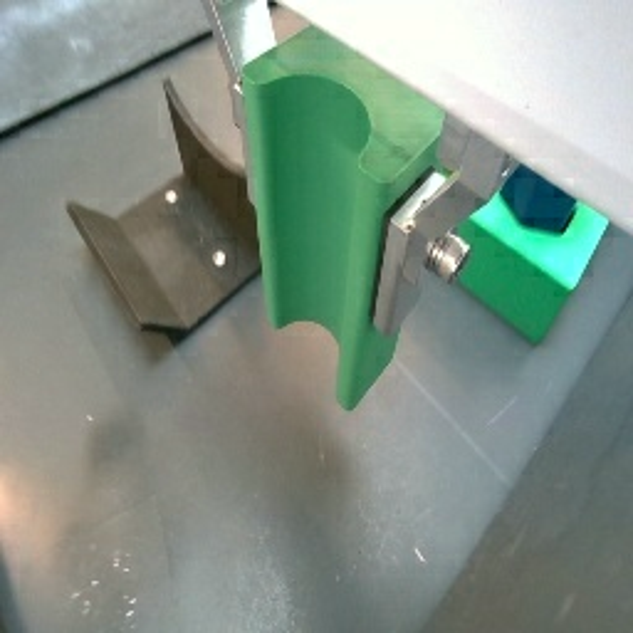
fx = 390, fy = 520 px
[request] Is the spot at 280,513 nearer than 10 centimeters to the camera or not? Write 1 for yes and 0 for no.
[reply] 0
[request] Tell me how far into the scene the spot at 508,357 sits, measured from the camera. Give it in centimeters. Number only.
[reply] 27.7
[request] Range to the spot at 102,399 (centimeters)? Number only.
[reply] 26.4
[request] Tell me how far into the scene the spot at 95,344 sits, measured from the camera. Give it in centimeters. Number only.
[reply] 28.4
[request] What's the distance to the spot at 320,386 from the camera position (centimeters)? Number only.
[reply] 26.8
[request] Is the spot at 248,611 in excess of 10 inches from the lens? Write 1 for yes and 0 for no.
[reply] 0
